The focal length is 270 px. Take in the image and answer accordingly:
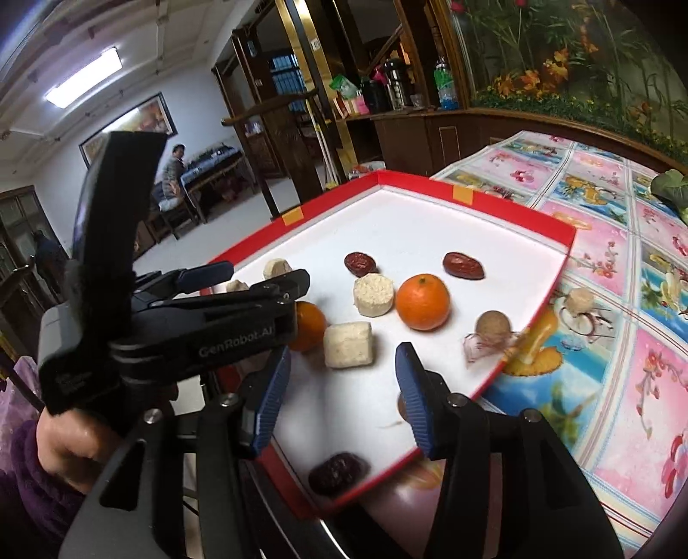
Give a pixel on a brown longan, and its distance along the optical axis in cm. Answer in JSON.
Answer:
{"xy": [493, 326], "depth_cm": 12.4}

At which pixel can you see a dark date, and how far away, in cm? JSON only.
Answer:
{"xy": [339, 471], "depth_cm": 9.4}

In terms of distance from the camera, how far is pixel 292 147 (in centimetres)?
102.5

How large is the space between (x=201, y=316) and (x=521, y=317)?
17.8 centimetres

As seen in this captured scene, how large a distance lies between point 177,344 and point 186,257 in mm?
2917

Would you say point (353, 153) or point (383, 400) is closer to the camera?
point (383, 400)

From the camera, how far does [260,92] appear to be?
272.1 centimetres

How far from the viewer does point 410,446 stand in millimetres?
108

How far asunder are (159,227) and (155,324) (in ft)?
14.24

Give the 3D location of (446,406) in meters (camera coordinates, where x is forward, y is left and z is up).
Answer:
(0.073, -0.034, -0.039)

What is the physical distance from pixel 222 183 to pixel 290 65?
293.0 cm

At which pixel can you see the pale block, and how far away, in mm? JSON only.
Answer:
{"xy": [348, 344], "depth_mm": 144}

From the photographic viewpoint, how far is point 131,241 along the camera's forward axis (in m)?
0.07

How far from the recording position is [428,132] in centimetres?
124.4

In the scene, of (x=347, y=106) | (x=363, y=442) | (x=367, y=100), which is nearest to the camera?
(x=363, y=442)

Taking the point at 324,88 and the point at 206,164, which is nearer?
the point at 324,88

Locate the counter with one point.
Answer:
(602,241)

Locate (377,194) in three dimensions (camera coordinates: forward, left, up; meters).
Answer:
(0.335, -0.049, 0.118)

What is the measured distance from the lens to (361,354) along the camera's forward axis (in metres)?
0.14

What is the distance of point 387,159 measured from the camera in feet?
5.40

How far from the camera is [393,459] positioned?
0.343 ft
